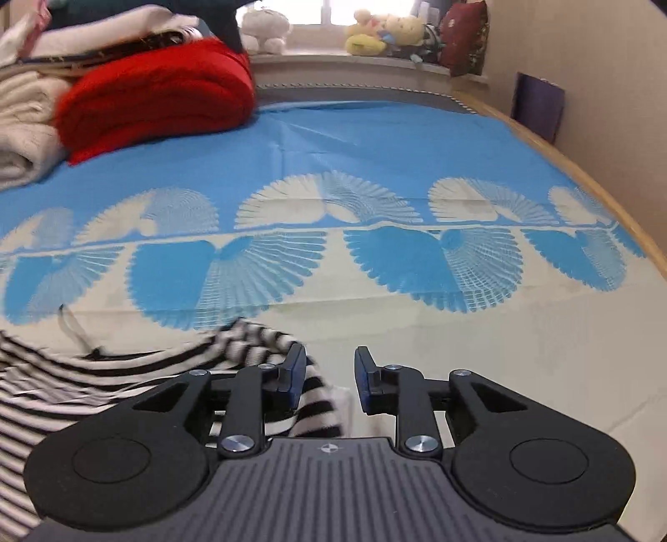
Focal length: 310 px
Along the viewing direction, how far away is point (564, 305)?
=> From where the picture was taken, point (564, 305) is about 32.5cm away.
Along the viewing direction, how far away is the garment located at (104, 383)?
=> From where the picture was taken, the garment located at (104, 383) is about 22.7cm away.
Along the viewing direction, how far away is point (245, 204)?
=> From where the picture was taken, point (245, 204) is about 45.5cm away.
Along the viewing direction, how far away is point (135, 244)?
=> From where the picture was taken, point (135, 244) is about 38.8cm away.
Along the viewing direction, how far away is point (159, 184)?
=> From where the picture was taken, point (159, 184) is about 51.0cm away.
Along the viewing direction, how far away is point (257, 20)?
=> From where the picture was taken, point (257, 20) is about 88.4cm away.
